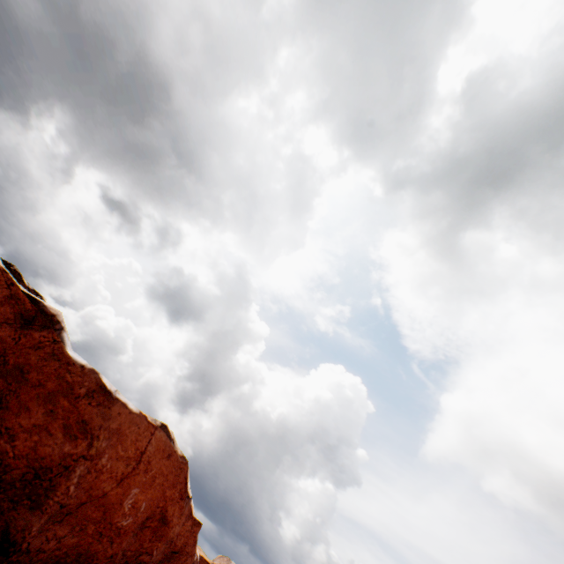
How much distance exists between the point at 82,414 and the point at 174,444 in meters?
7.07

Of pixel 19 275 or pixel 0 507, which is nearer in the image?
pixel 0 507

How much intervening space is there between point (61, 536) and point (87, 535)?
4.49 feet

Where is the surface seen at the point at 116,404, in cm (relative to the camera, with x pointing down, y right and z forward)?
(605, -818, 1397)

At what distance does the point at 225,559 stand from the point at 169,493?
48.4 metres

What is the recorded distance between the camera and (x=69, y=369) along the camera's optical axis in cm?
1309

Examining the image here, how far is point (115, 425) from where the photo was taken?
551 inches

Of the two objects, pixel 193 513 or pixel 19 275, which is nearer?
pixel 193 513

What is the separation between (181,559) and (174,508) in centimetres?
809

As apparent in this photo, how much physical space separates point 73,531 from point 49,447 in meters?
5.38

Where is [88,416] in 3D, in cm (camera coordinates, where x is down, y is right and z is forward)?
(634, -913, 1330)

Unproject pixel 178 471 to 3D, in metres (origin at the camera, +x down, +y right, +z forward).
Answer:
(12.44, -6.78, 18.47)

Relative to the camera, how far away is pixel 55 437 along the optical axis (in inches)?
499

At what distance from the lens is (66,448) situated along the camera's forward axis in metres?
12.8

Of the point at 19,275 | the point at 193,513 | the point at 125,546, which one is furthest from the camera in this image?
the point at 19,275

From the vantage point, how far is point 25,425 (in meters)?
12.3

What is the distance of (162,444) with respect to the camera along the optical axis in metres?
16.9

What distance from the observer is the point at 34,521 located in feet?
41.0

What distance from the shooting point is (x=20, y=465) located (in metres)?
12.2

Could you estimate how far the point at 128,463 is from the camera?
15.1 metres

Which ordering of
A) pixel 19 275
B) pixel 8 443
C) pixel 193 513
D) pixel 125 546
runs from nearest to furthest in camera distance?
pixel 8 443 < pixel 125 546 < pixel 193 513 < pixel 19 275

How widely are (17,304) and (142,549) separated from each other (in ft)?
57.2

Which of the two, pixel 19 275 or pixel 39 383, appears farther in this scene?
pixel 19 275
